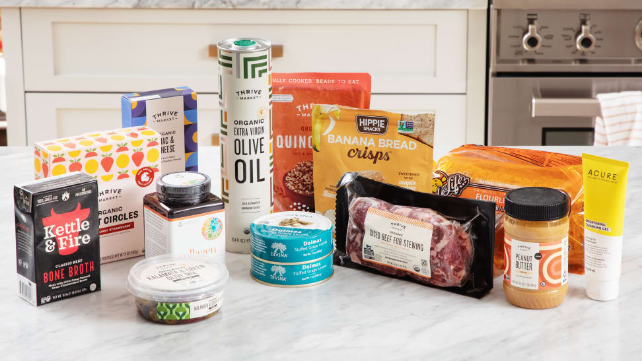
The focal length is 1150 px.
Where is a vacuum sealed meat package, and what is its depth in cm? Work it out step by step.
Pixel: (415, 235)
Edge pixels: (336, 210), (492, 258)
Span in pixels = √((492 − 336)² + (258 − 210)²) = 163 px
True span ≈ 19.0 cm
Depth = focal length × true span ÷ span in pixels = 1150 × 19.0 ÷ 163 = 134.0 cm
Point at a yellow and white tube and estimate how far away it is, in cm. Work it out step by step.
Pixel: (603, 224)
Edge pixels: (603, 300), (604, 158)
Span in pixels = √((604 − 603)² + (300 − 158)²) = 142 px
True span ≈ 16.1 cm
Depth = focal length × true span ÷ span in pixels = 1150 × 16.1 ÷ 142 = 130.4 cm
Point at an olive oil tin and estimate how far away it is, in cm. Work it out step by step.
Pixel: (245, 136)
Edge pixels: (243, 251), (247, 37)
Span in pixels = √((247 − 243)² + (251 − 37)²) = 214 px
True span ≈ 26.3 cm
Depth = focal length × true span ÷ span in pixels = 1150 × 26.3 ÷ 214 = 141.3 cm
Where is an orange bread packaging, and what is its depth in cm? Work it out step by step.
Pixel: (509, 176)
Edge pixels: (440, 159), (583, 212)
Span in pixels = √((583 − 440)² + (212 − 159)²) = 153 px
True span ≈ 18.8 cm
Depth = focal length × true span ÷ span in pixels = 1150 × 18.8 ÷ 153 = 141.3 cm
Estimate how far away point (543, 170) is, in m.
1.400
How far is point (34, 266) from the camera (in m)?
1.288
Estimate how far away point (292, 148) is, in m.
1.519
